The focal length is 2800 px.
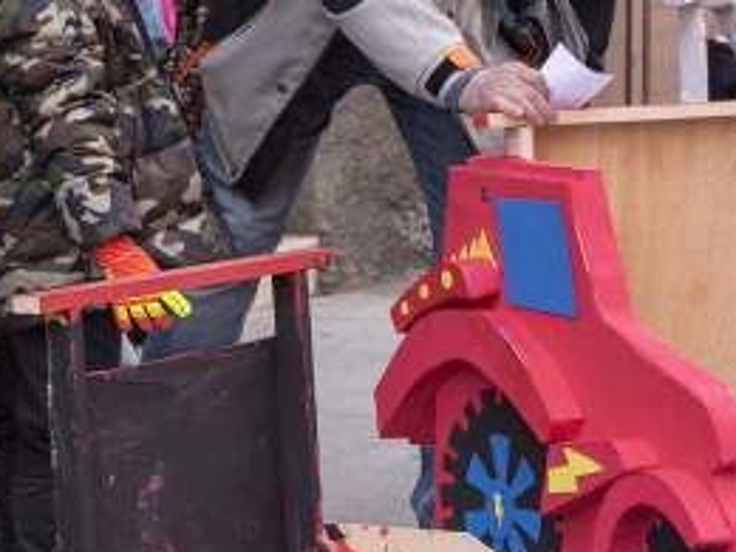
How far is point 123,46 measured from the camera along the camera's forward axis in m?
5.09

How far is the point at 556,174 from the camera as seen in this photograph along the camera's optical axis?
15.5ft

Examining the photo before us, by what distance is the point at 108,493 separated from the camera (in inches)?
170

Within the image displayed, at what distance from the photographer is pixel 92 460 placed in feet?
14.1

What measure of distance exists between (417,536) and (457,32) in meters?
1.13

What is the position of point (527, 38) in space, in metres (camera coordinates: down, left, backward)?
(-0.46, -0.31, -5.46)

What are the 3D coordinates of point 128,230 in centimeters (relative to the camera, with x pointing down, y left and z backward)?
(-8, 42, -495)

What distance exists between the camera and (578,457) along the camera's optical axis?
465 cm

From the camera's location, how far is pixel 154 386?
4.38 m

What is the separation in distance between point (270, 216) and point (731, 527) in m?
1.57

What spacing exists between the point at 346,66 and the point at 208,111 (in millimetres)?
299

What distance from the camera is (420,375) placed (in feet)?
16.5

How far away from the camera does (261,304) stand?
317 inches

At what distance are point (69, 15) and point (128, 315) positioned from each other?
64cm

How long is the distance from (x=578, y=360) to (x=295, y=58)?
3.49 feet

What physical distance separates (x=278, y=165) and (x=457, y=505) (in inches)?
35.1

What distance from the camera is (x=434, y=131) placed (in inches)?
215

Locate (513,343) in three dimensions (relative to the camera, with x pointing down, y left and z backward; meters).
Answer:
(0.12, -0.25, -4.75)
